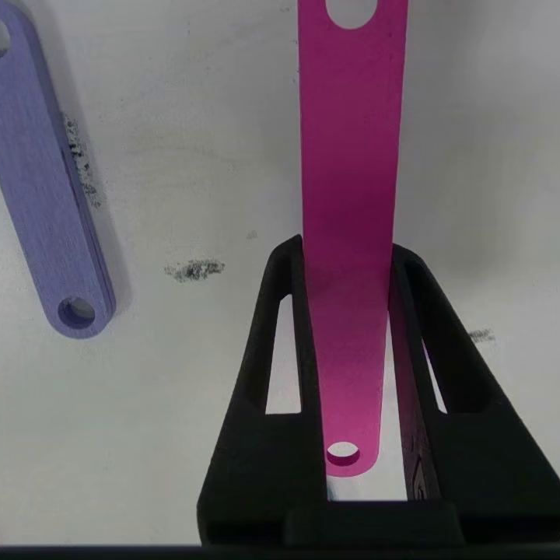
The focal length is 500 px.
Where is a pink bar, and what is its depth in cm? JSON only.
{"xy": [350, 57], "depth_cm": 9.5}
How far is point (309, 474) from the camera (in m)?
0.07
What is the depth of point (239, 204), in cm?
14.1
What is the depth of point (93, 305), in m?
0.14
